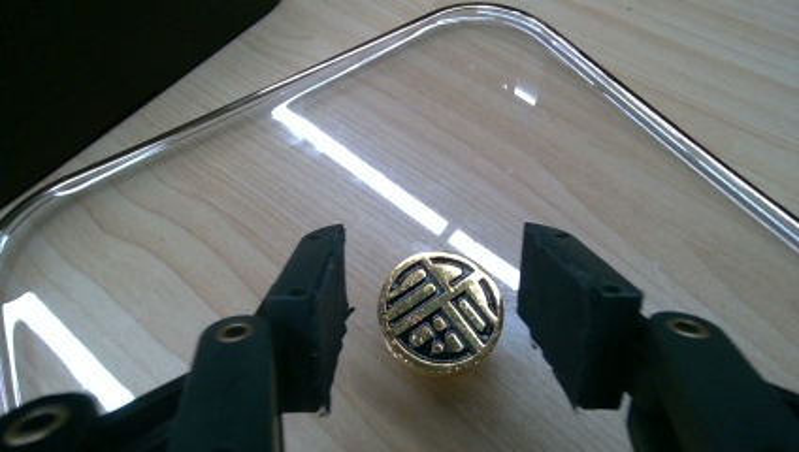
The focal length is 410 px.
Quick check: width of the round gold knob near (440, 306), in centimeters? Something like 2.9cm.
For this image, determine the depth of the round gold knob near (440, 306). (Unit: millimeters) It's 108mm away.
